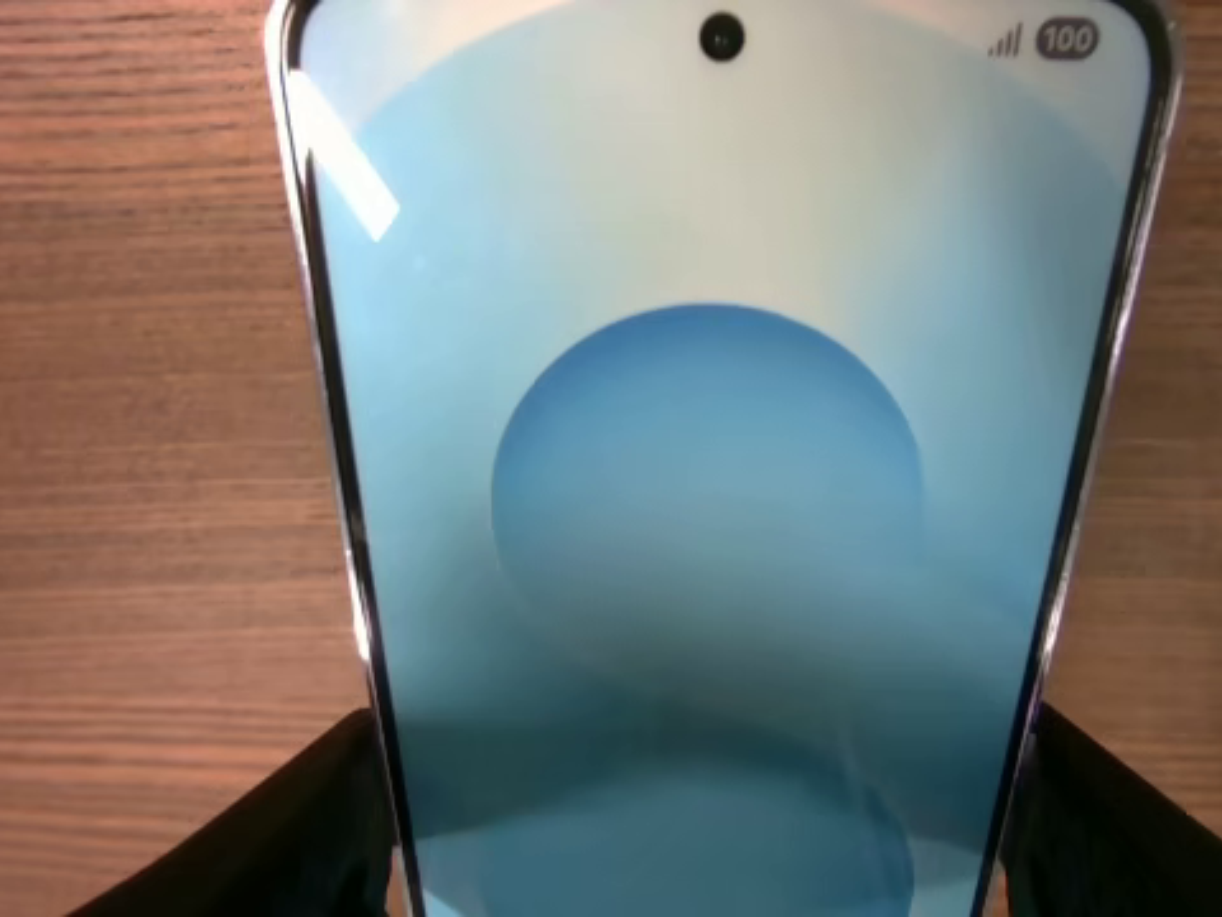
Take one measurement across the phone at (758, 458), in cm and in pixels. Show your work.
Physical size ~ 7.2 cm
Endpoints: (334, 458), (1088, 458)
Apparent size = 1088 - 334 = 754 px
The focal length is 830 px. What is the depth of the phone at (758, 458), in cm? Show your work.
Distance from the camera = focal length * physical size / apparent size = 830 * 7.2 / 754 = 7.9 cm
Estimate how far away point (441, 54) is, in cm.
6.8
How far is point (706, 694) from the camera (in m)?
0.089
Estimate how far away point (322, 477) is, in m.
0.173
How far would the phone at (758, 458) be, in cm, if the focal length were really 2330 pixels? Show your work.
Distance from the camera = focal length * physical size / apparent size = 2330 * 7.2 / 754 = 22.2 cm
